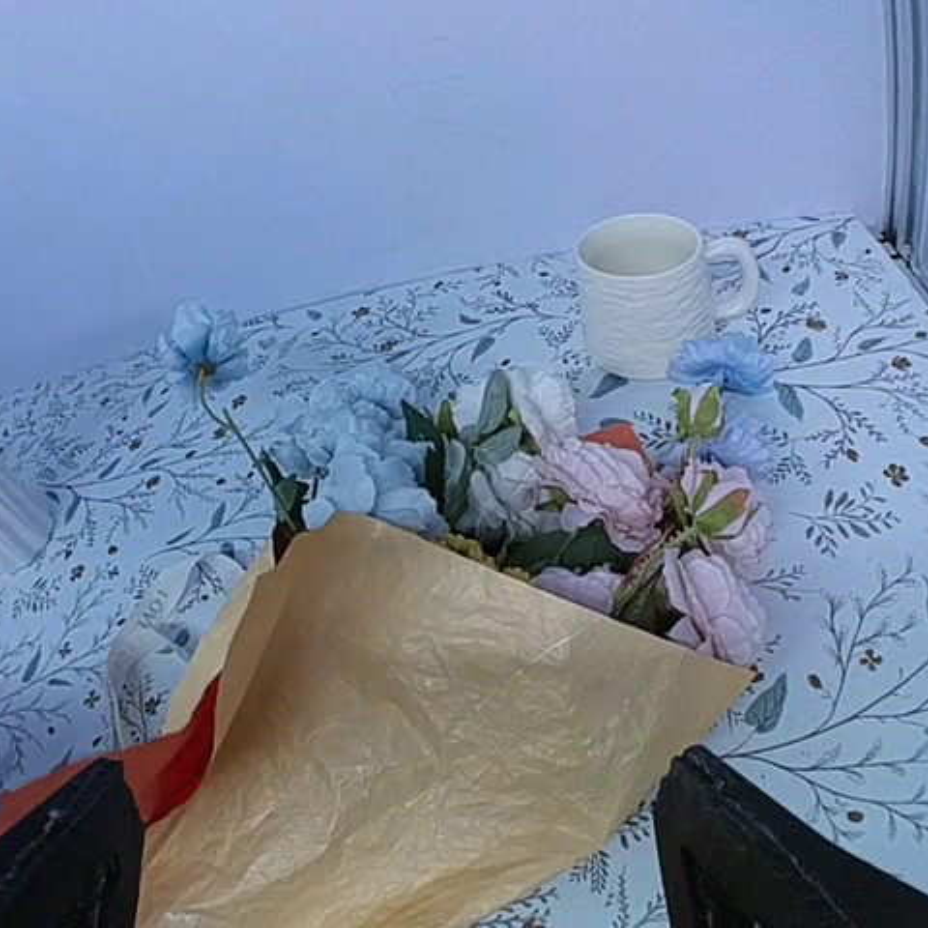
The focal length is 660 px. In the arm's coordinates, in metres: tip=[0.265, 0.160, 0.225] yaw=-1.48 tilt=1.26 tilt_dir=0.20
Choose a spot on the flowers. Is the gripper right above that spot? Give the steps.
Flowers: at (542, 486)
Going straight down, the gripper lands at: (566, 911)
Error right in the picture ≈ 0.027 m, ignoring height (the point only appears left of the landing spot because of the viewpoint)
Error up in the picture ≈ 0.194 m
Picture right, in the arm's axes = (cos(yaw), sin(yaw)) = (cos(-1.48), sin(-1.48)) = (0.091, -0.996)
Picture up, in the arm's axes = (-sin(yaw), cos(yaw)) = (0.996, 0.091)
Move = error right × picture right + error up × picture up = 0.027 × (0.091, -0.996) + 0.194 × (0.996, 0.091) = (0.196, -0.009) m
Target = tip + move = (0.265, 0.160) + (0.196, -0.009) = (0.461, 0.151) m
Distance to move = √(0.196² + (-0.009)²) = 0.196 m
Lined up (within 0.02 m)? 0.196 ≥ 0.02, so no
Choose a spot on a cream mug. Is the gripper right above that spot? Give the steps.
Cream mug: at (656, 290)
Going straight down, the gripper lands at: (566, 911)
Error right in the picture ≈ 0.129 m
Error up in the picture ≈ 0.316 m
Picture right, in the arm's axes = (cos(yaw), sin(yaw)) = (cos(-1.48), sin(-1.48)) = (0.091, -0.996)
Picture up, in the arm's axes = (-sin(yaw), cos(yaw)) = (0.996, 0.091)
Move = error right × picture right + error up × picture up = 0.129 × (0.091, -0.996) + 0.316 × (0.996, 0.091) = (0.326, -0.100) m
Target = tip + move = (0.265, 0.160) + (0.326, -0.100) = (0.591, 0.060) m
Distance to move = √(0.326² + (-0.100)²) = 0.341 m
Lined up (within 0.02 m)? 0.341 ≥ 0.02, so no
